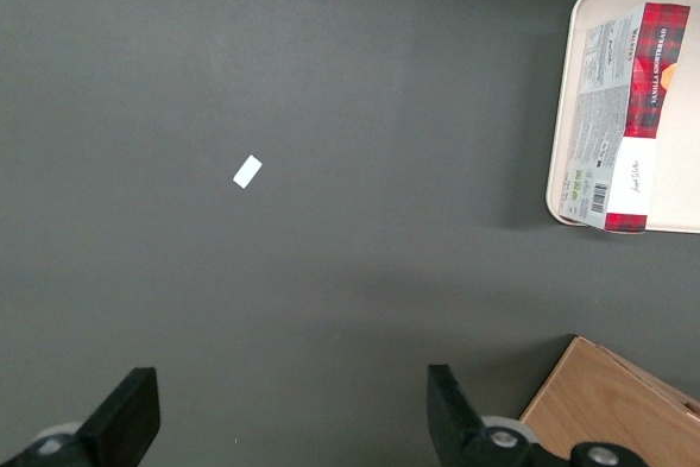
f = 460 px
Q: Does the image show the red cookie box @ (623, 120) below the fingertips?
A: No.
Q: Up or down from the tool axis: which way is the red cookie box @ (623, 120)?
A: Up.
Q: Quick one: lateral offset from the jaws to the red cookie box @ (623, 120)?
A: Right: 29.2 cm.
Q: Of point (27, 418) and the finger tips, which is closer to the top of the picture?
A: The finger tips.
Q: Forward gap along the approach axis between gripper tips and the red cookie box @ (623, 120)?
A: 28.0 cm.
